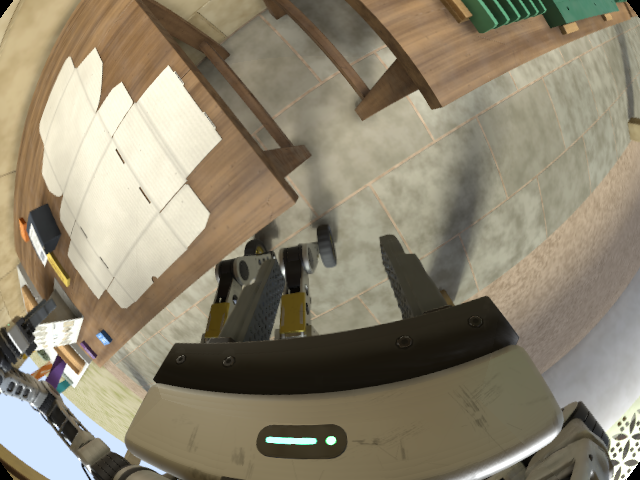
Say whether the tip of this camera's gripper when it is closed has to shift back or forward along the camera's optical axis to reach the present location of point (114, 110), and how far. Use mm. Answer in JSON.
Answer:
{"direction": "forward", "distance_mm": 104}

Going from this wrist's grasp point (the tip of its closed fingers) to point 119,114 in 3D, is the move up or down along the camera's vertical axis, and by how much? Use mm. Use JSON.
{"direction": "up", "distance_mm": 232}

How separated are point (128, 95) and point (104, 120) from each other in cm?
8.0

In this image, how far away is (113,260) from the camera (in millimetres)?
383

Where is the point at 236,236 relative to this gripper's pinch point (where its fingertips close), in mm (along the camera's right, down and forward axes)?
(-136, -19, 196)

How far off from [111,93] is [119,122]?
0.07m

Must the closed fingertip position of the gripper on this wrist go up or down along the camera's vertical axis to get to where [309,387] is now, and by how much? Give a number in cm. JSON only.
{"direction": "down", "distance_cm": 2.2}

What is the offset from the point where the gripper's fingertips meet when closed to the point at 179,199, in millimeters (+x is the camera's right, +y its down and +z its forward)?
(-230, -78, 171)

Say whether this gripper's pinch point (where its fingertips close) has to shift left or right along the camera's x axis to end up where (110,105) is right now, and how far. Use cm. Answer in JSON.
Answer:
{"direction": "left", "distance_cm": 38.4}

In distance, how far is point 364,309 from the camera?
140.0cm

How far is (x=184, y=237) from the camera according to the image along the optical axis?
1.148 ft

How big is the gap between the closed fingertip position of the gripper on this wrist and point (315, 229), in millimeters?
1048

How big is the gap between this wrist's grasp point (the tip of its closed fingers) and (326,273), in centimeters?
116.3

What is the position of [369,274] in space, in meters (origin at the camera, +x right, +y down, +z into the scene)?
(0.279, 0.195, 1.294)

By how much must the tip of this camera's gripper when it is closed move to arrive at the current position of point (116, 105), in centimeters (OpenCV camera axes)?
(-36.5, -25.0, 10.0)

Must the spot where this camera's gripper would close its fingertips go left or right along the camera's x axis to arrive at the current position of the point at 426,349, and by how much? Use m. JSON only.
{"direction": "right", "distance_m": 0.020}

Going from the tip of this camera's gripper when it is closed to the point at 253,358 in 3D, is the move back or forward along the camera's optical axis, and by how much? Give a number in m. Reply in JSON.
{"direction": "back", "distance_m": 0.092}

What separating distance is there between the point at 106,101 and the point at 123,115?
68 mm

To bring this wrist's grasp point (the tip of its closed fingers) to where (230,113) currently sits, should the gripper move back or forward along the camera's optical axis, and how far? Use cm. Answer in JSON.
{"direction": "forward", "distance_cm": 14.0}

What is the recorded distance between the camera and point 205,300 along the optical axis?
1.44 metres
